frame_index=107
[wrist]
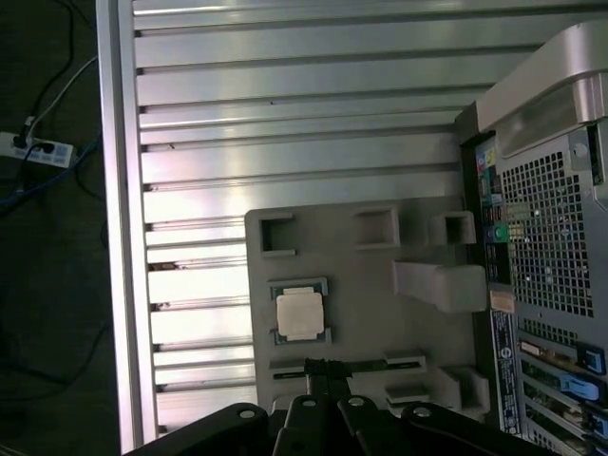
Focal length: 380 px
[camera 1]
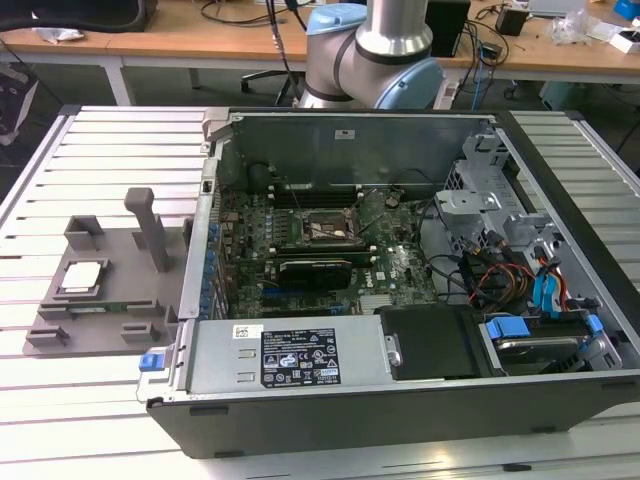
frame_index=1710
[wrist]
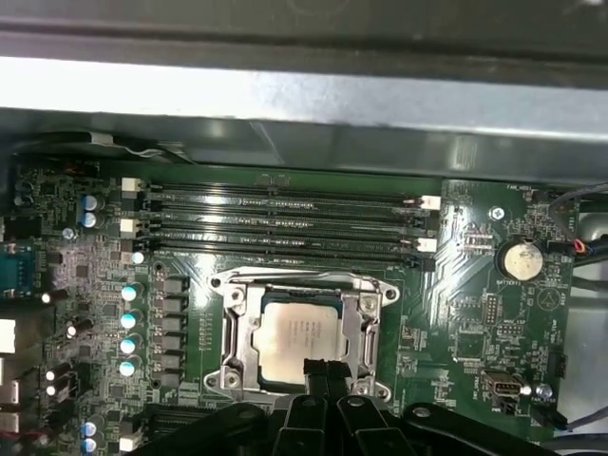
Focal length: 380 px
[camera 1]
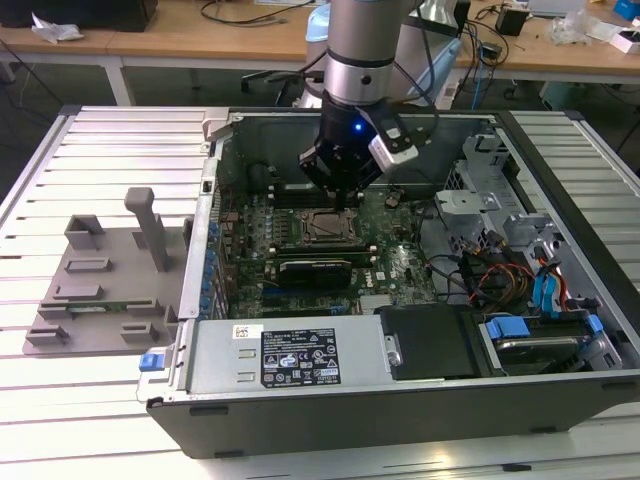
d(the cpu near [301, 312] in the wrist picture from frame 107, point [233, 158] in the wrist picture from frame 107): 6.5 in
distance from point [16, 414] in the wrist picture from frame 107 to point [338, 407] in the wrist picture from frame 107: 57.9 in
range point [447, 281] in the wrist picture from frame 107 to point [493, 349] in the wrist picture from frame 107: 6.9 in
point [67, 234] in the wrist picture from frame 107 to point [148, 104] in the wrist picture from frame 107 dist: 39.4 in
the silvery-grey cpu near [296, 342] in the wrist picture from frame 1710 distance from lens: 7.9 in
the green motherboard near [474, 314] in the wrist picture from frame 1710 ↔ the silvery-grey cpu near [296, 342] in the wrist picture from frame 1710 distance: 3.9 in
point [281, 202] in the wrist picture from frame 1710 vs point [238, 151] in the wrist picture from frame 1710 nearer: point [238, 151] in the wrist picture from frame 1710
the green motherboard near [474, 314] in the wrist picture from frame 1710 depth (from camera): 8.1 in
